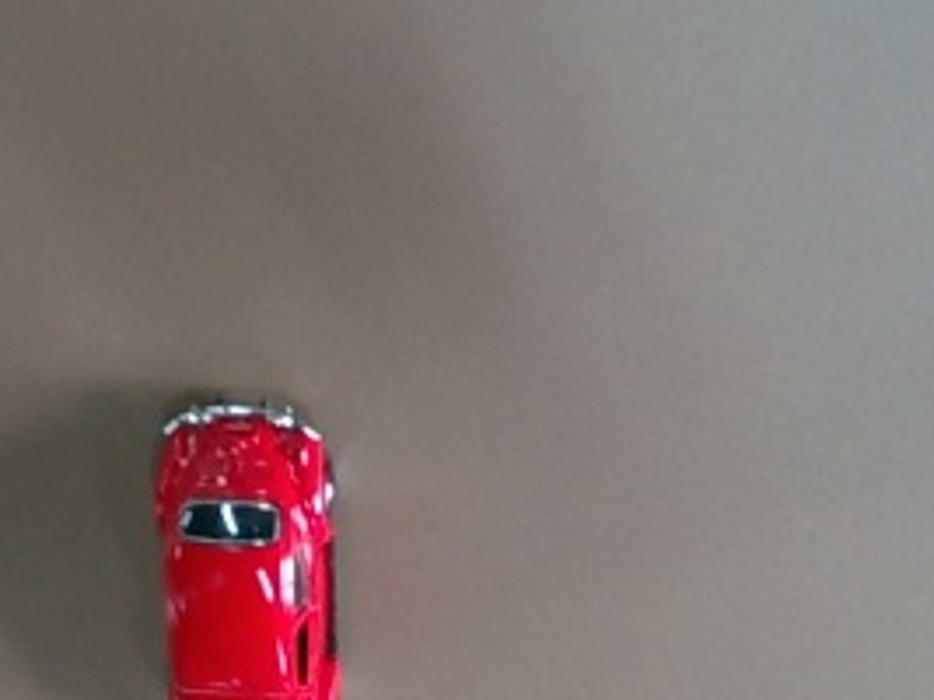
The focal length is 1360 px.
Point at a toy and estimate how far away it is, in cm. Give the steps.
Pixel: (246, 589)
Edges: (161, 590), (333, 583)
Size in the image = √((333 − 161)² + (590 − 583)²) = 172 px
True size ≈ 4.5 cm
Depth = focal length × true size / size in the image = 1360 × 4.5 / 172 = 35.6 cm
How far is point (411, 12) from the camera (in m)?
0.311
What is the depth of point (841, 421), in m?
0.334
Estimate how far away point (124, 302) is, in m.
0.349
